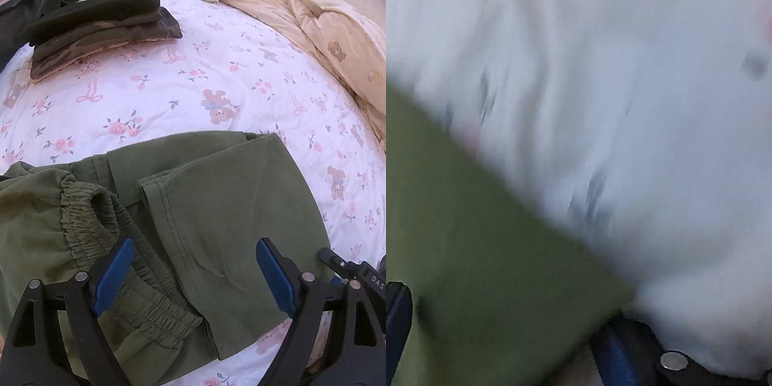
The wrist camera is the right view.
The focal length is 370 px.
Which of the two, the surface at (515, 220) or the surface at (688, 373), is further from the camera? Use a full sentence.
Of the surface at (515, 220) and the surface at (688, 373), the one sitting further away is the surface at (515, 220).

Tell me the distance from the viewpoint to the surface at (400, 300). Use a full sentence.
From where the picture was taken, the surface at (400, 300) is about 101 millimetres away.

Along the viewing direction, how far away is the surface at (643, 345)? Use a full sentence.
The camera is separated from the surface at (643, 345) by 86 millimetres.

how much farther is the surface at (452, 99) compared to the surface at (719, 301)
Use a full sentence.
The surface at (452, 99) sits deeper in the scene than the surface at (719, 301), by 68 millimetres.

What's the depth of the surface at (490, 275) in this frame? Use a full sentence.
From where the picture was taken, the surface at (490, 275) is about 114 millimetres away.

The surface at (688, 373) and the surface at (643, 345): distance? Use a full sentence.
The direct distance between the surface at (688, 373) and the surface at (643, 345) works out to 16 millimetres.

Measure the straight-line distance from the surface at (490, 275) to the surface at (719, 301). Use a full sentence.
The real-world distance between the surface at (490, 275) and the surface at (719, 301) is approximately 70 millimetres.

